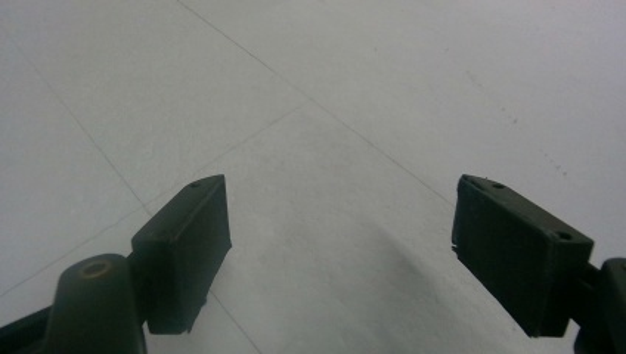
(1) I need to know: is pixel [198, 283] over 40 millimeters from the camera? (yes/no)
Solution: yes
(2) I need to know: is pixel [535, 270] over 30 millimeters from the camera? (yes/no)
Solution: yes
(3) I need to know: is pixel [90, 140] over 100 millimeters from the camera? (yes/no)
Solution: yes
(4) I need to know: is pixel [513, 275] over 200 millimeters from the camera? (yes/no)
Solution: no
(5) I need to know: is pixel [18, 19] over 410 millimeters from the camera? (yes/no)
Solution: no
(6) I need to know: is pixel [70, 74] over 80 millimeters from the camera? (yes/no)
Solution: yes
